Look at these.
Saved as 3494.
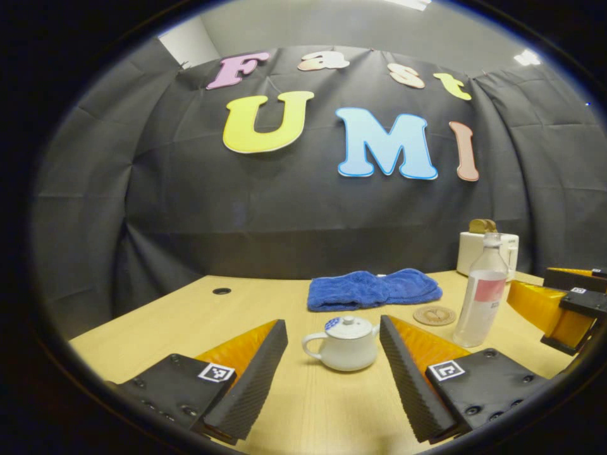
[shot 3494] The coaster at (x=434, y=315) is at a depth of 0.327 metres.
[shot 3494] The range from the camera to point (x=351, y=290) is 0.466 metres.
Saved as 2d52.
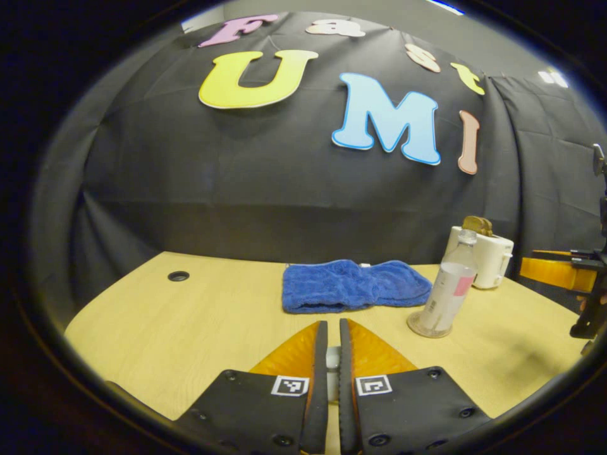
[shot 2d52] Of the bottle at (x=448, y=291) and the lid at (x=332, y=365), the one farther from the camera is the bottle.
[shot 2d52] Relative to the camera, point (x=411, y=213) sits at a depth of 0.589 metres.
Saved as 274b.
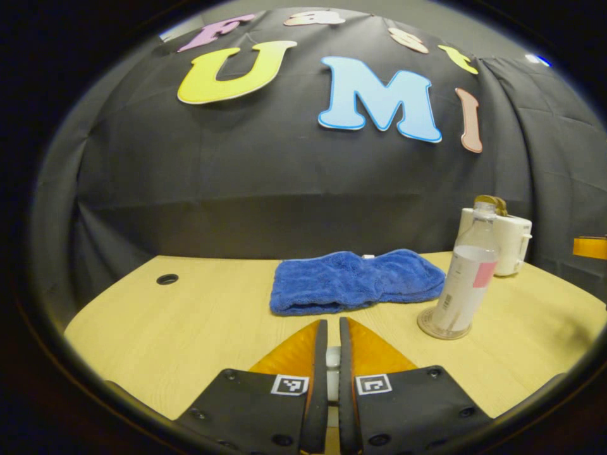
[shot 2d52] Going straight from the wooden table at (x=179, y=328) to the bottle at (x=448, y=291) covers 0.450 metres.
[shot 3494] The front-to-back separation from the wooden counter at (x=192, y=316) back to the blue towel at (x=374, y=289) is 0.098 metres.
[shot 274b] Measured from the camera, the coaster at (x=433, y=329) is 0.220 metres away.
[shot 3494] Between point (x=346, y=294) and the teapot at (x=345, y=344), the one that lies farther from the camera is point (x=346, y=294).
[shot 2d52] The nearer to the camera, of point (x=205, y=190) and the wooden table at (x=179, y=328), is the wooden table at (x=179, y=328).
